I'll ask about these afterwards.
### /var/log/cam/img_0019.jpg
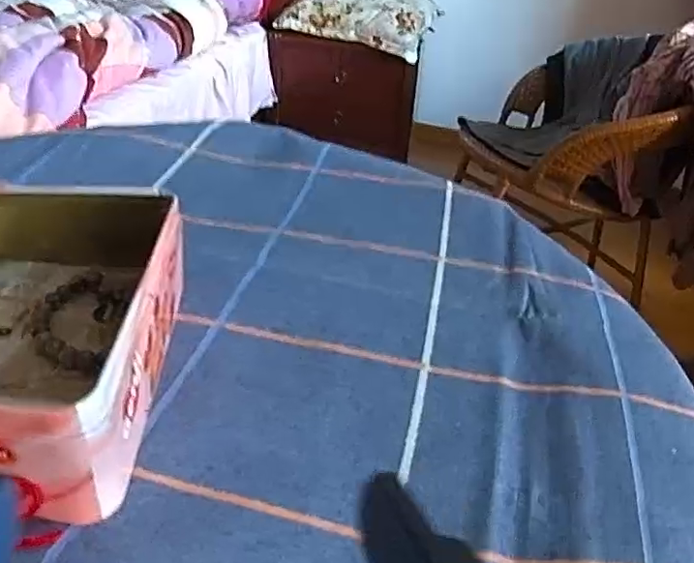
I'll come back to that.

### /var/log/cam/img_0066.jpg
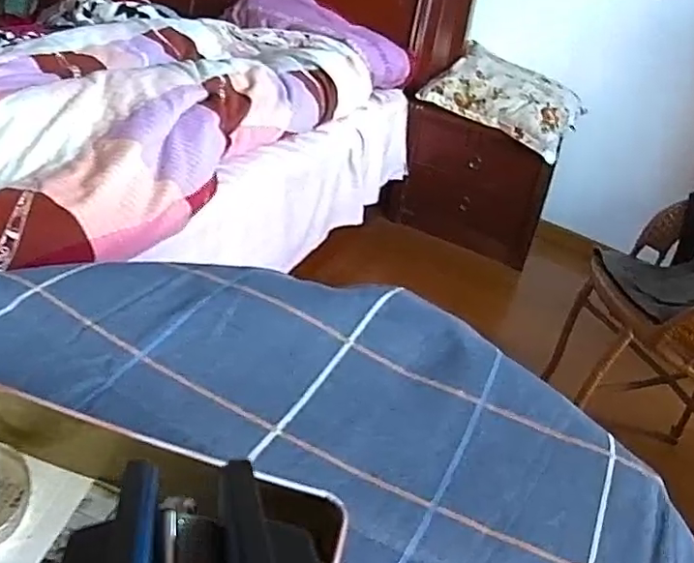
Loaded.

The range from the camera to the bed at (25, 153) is 0.711 metres.
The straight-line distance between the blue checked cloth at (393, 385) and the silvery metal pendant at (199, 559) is 0.264 metres.
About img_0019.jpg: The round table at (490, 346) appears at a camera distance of 0.260 metres.
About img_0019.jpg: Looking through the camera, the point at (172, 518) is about 0.166 metres away.
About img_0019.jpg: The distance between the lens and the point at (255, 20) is 1.937 metres.
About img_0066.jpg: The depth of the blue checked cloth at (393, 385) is 0.349 metres.
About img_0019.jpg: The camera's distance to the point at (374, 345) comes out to 0.254 metres.
